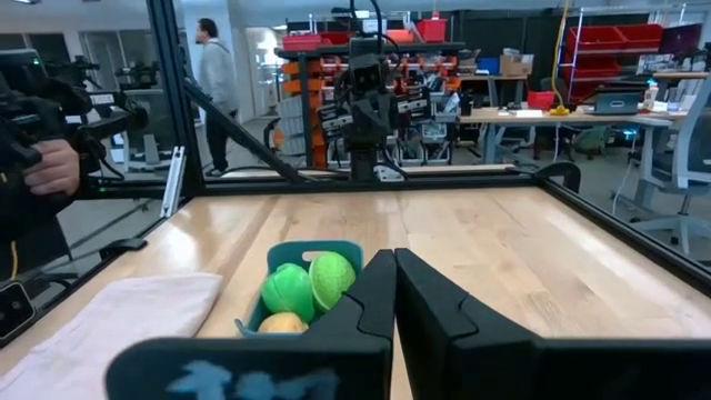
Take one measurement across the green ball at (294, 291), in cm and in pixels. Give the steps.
Real size ≈ 4.8 cm
Edges: (263, 282), (312, 297)
Size in the image = √((312 − 263)² + (297 − 282)²) = 51 px
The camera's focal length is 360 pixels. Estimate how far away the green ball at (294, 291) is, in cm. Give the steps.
Depth = focal length × real size / size in the image = 360 × 4.8 / 51 = 33.9 cm
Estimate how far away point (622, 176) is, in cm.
315.5
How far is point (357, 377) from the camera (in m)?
0.04
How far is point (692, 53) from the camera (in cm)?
306.4
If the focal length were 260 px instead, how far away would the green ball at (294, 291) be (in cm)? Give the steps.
Depth = focal length × real size / size in the image = 260 × 4.8 / 51 = 24.5 cm
